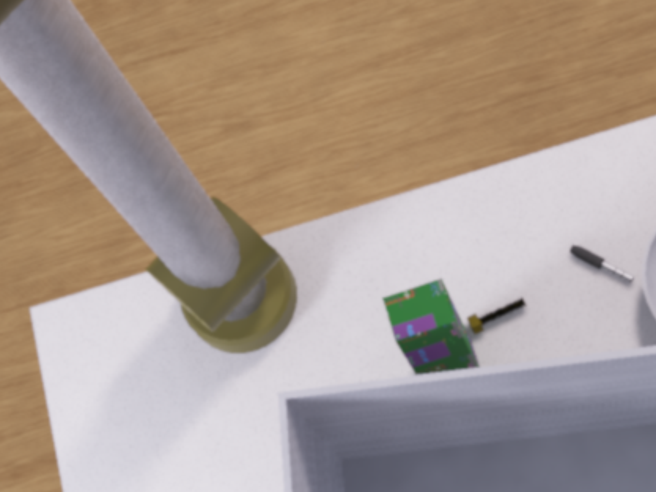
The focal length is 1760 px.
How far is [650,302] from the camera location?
146.6 cm

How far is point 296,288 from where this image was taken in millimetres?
1571

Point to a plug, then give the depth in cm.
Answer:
(598, 261), 152.0 cm

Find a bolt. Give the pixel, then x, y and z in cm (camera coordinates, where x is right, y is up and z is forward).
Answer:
(493,315), at (14.2, -6.0, 152.2)

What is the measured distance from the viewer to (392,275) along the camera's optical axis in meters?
1.565

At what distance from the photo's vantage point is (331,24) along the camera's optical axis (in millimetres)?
2449

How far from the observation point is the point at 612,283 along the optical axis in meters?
1.522

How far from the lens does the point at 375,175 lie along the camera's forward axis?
2362 millimetres

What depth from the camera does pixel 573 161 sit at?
5.136ft

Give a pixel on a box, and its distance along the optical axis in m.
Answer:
(430, 329), 1.348 m

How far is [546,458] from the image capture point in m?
1.482
